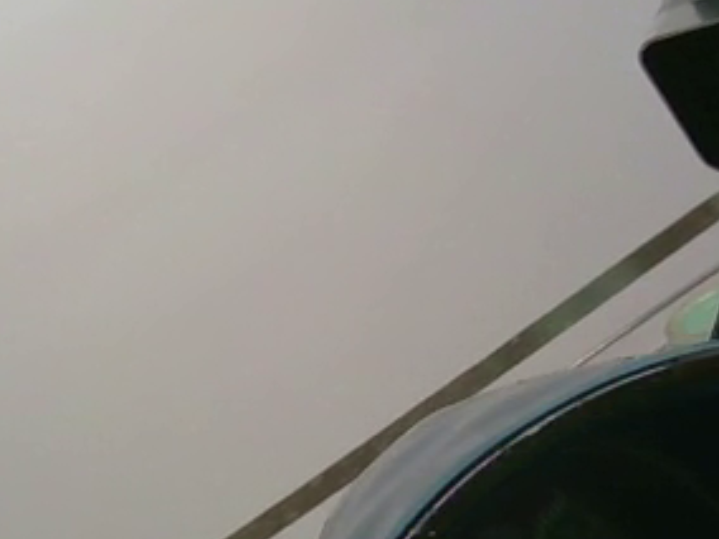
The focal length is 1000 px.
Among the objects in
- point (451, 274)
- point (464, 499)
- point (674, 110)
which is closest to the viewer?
point (464, 499)

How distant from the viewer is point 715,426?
131 millimetres

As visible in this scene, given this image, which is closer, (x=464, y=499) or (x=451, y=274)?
(x=464, y=499)

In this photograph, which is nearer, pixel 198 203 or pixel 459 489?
pixel 459 489

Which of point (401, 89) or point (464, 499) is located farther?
point (401, 89)

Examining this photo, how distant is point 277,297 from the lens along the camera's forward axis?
63.0cm

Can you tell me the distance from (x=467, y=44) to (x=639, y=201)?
15.6cm

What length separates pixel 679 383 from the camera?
0.08 m

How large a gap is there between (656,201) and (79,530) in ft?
1.43

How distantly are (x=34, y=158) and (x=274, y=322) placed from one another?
17.8 cm

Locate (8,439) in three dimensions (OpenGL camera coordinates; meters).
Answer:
(-0.220, -0.106, -0.603)

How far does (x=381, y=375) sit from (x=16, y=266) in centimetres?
24.0

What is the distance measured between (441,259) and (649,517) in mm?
508

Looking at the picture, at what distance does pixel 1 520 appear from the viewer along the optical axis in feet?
1.99

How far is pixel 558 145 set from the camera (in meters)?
0.66

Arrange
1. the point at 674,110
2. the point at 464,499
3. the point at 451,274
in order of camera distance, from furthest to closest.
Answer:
the point at 451,274 > the point at 674,110 > the point at 464,499

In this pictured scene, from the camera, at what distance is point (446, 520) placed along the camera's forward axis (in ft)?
0.26

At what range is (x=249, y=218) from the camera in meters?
0.62

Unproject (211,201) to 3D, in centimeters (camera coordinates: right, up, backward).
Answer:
(-9.2, 4.1, -61.7)

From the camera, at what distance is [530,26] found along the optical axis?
0.65 m

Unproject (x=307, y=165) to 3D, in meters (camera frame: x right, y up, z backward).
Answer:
(-0.033, 0.064, -0.627)

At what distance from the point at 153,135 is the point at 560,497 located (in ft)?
1.64

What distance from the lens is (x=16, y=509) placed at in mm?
608
